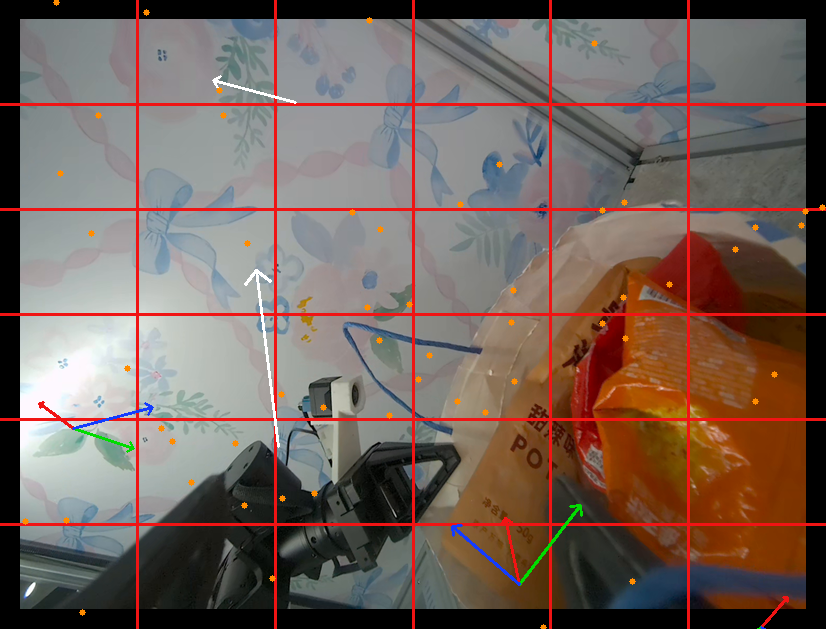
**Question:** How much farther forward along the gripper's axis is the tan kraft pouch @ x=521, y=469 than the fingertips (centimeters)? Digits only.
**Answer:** 10.6

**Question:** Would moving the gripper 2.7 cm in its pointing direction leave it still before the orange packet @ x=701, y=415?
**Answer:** yes

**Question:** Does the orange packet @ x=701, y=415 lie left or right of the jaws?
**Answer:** right

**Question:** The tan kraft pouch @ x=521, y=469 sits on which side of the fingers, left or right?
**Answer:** right

